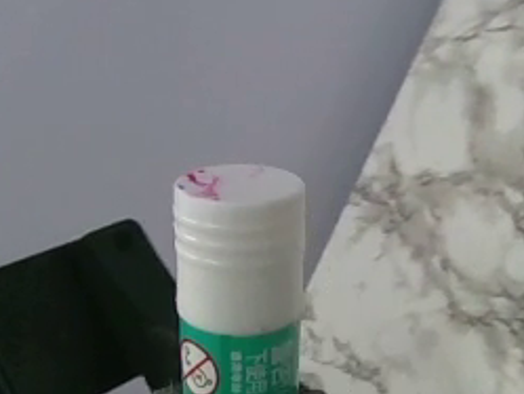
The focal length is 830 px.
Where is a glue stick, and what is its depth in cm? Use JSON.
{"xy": [234, 213], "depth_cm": 11.6}
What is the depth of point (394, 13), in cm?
75.7
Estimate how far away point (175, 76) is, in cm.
70.9
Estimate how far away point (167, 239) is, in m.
0.750
